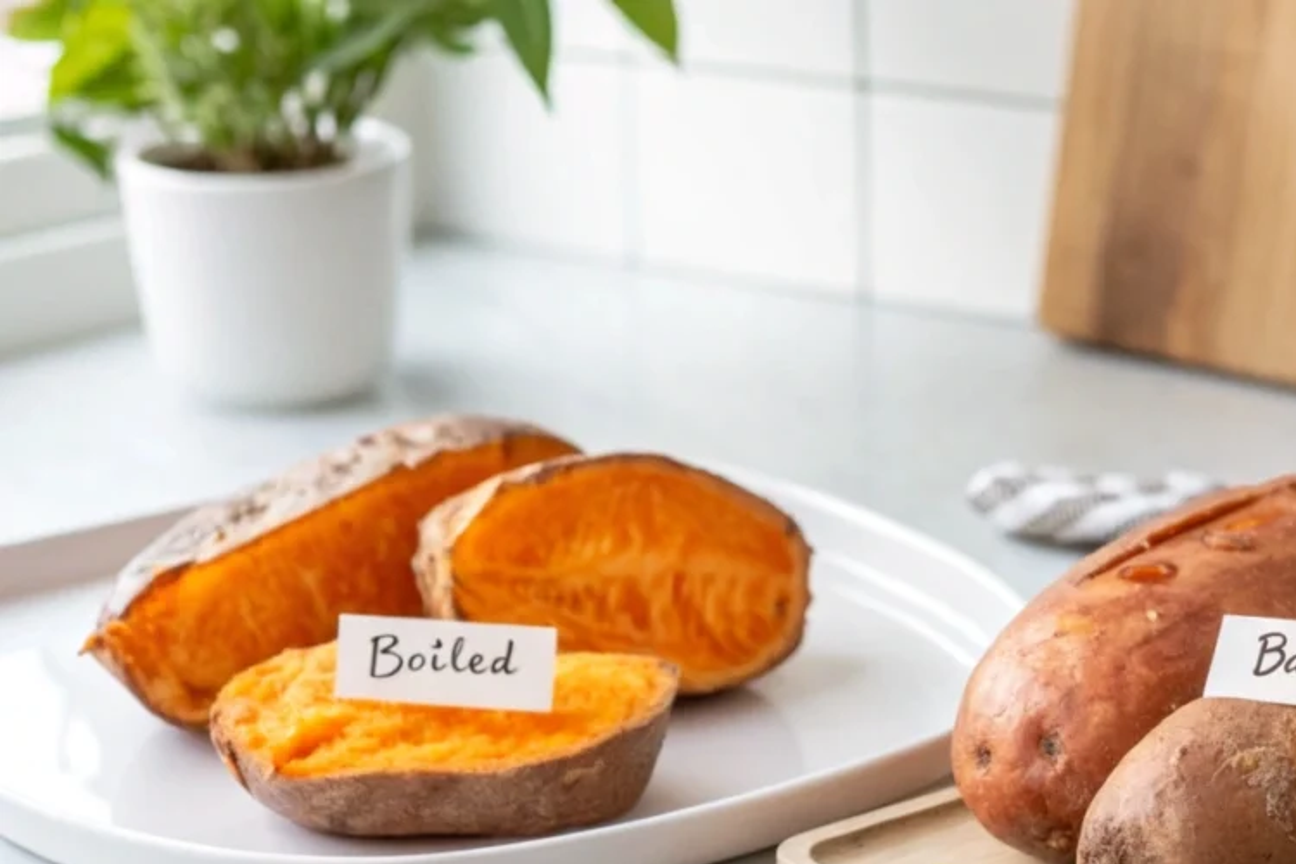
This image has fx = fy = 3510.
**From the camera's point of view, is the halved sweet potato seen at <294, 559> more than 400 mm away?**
yes

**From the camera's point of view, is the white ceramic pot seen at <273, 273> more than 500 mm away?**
yes

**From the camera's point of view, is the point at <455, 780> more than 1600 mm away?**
no

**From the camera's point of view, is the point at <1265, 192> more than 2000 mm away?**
no

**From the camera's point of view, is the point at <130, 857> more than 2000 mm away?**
no

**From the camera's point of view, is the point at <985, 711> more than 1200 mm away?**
no

